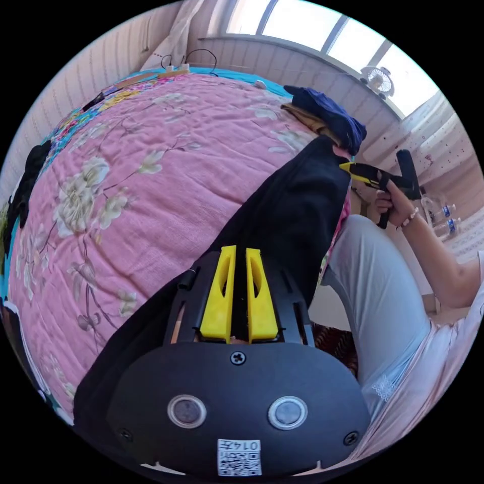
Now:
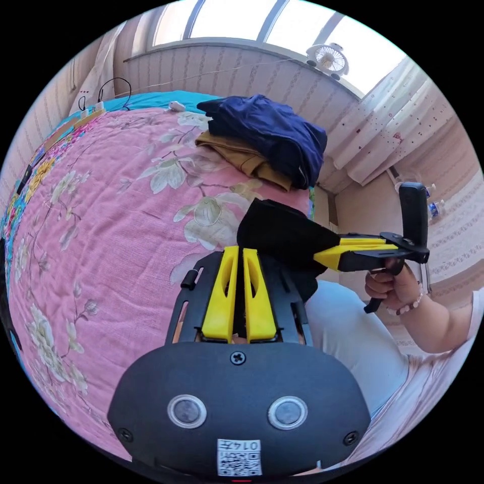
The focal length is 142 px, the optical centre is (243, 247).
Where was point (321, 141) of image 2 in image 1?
[362, 131]
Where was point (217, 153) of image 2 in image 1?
[294, 116]
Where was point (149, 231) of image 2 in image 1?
[255, 128]
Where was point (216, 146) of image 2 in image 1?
[294, 111]
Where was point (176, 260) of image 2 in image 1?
[272, 144]
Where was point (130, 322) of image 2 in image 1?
[229, 157]
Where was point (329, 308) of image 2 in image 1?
[364, 225]
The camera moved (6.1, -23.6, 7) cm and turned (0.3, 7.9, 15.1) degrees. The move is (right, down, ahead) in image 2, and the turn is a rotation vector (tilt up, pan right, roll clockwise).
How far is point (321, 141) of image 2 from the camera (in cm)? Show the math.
In image 1: (362, 131)
Lens distortion: too large to triangulate
Estimated depth ≈ 27.1 cm
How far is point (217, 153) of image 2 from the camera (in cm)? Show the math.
In image 1: (294, 116)
Lens distortion: too large to triangulate
Estimated depth ≈ 26.4 cm
